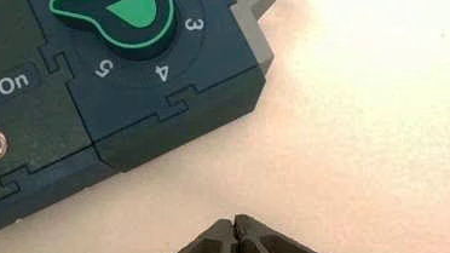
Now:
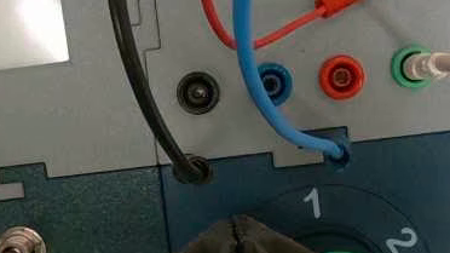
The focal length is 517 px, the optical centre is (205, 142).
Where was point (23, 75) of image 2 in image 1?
out of view
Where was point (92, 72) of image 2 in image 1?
out of view
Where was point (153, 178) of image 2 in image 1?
out of view
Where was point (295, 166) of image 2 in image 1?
out of view
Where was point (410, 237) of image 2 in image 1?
out of view
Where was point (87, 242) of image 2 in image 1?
out of view
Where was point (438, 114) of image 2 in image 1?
out of view
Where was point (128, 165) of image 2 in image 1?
out of view
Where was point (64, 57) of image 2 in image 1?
out of view
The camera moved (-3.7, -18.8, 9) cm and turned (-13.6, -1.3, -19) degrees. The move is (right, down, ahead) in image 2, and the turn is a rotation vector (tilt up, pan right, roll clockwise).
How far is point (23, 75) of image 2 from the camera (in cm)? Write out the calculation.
Match in image 1: out of view, so can't triangulate
Estimated depth ≈ 16.8 cm
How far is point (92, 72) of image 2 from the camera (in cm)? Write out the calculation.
Match in image 1: out of view, so can't triangulate
Estimated depth ≈ 16.7 cm
